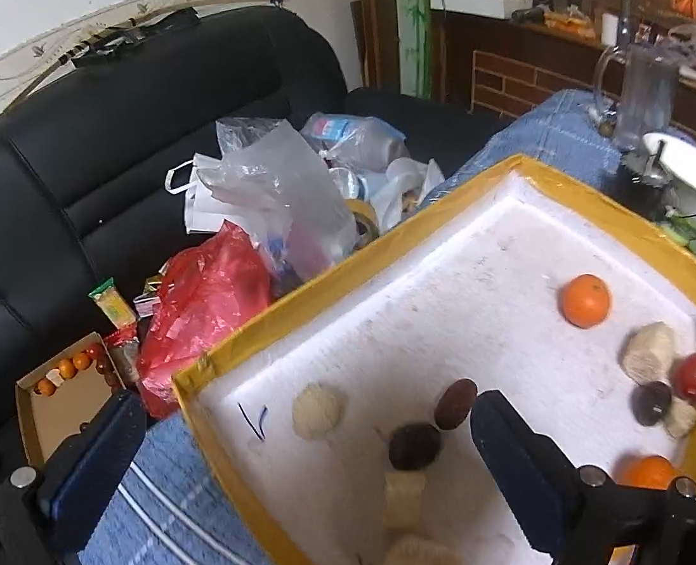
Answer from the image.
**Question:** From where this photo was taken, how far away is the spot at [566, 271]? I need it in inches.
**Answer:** 10.3

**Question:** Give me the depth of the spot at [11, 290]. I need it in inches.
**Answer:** 20.8

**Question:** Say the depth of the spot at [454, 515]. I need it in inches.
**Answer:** 6.2

